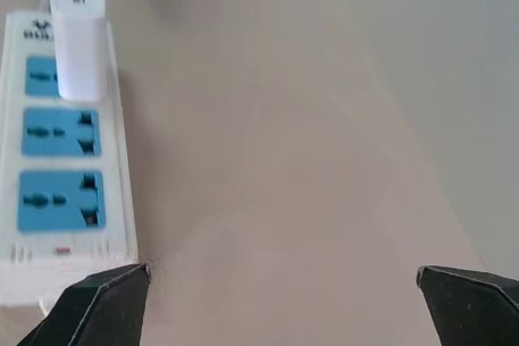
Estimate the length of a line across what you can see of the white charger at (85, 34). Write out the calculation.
True size ~ 2.4 cm
Endpoints: (53, 38), (106, 33)
Size in pixels = sqrt((106 - 53)**2 + (38 - 33)**2) = 53 px
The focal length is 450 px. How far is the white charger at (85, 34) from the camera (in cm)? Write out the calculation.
Depth = focal length * true size / size in pixels = 450 * 2.4 / 53 = 20.4 cm
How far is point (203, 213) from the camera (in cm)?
24.8
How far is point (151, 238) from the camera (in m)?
0.23
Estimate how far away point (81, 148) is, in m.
0.21
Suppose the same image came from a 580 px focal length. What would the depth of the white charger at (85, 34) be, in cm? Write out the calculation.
Depth = focal length * true size / size in pixels = 580 * 2.4 / 53 = 26.3 cm
